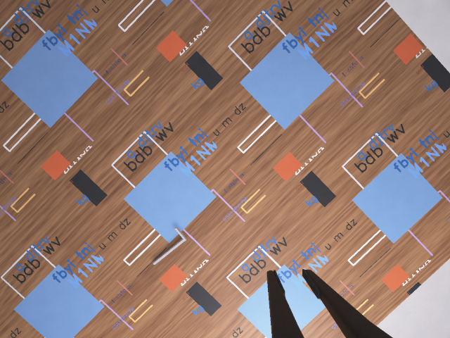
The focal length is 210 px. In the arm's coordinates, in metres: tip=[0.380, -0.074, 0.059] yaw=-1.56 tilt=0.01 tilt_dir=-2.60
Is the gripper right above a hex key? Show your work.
Hex key: pixel (173, 247)
Where the gripper would land: (256, 215)
Gap right in the picture ≈ -0.103 m
Gap up in the picture ≈ -0.036 m
Picture right, in the arm's axes = (cos(yaw), sin(yaw)) = (cos(-1.56), sin(-1.56)) = (0.011, -1.000)
Picture up, in the arm's axes = (-sin(yaw), cos(yaw)) = (1.000, 0.011)
Move = gap right · picture right + gap up · picture up = -0.103 · (0.011, -1.000) + (-0.036) · (1.000, 0.011) = (-0.037, 0.103) m
New position = tip + move = (0.380, -0.074) + (-0.037, 0.103) = (0.343, 0.029) m
Distance to move = √((-0.037)² + 0.103²) = 0.109 m
Lined up (within 0.02 m)? 0.109 ≥ 0.02, so no
